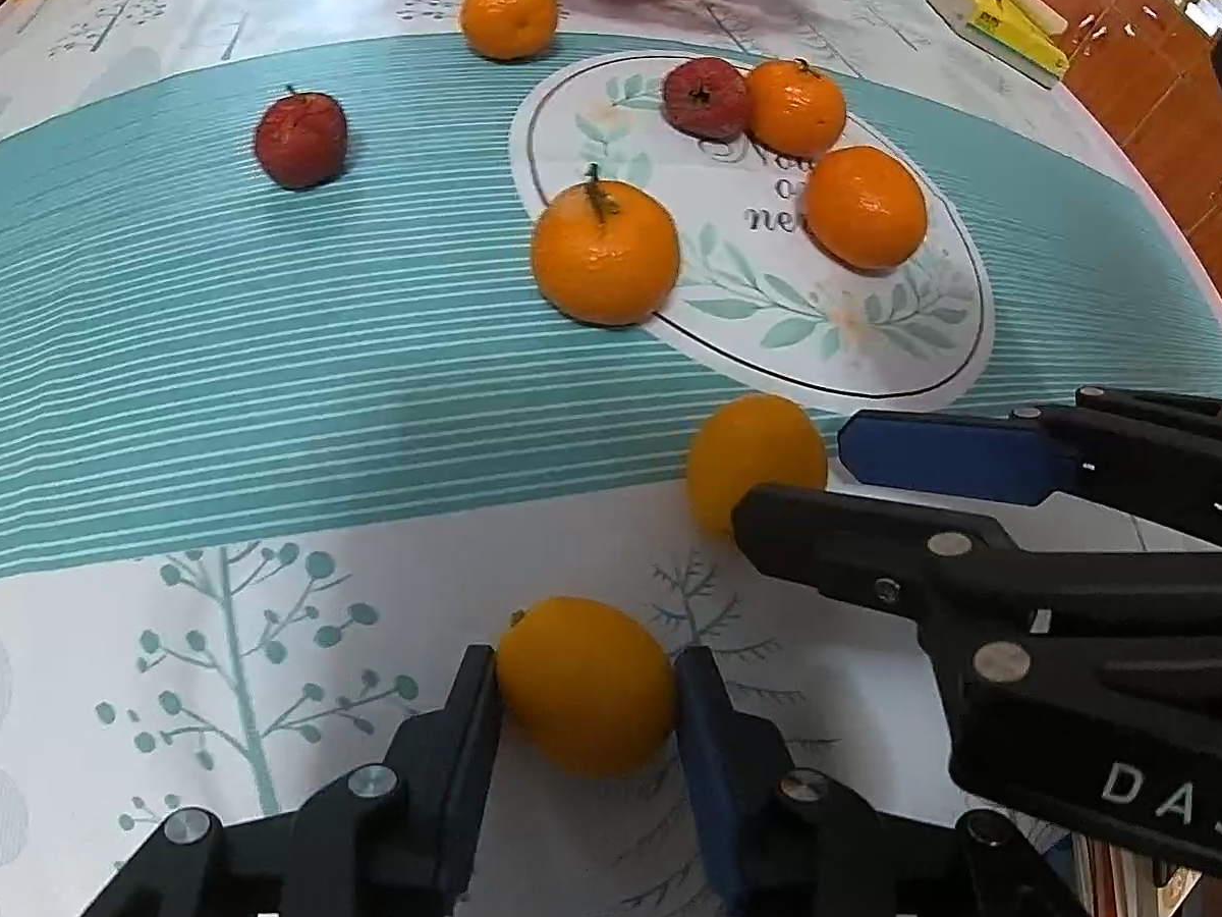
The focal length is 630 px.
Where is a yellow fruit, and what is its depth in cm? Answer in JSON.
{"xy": [584, 680], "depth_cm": 10.4}
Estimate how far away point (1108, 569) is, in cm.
6.1
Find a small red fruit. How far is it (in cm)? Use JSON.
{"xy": [301, 142], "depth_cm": 15.1}
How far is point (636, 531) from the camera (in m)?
0.147
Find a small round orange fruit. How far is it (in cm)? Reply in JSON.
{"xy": [862, 197], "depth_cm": 17.1}
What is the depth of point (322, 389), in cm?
14.6
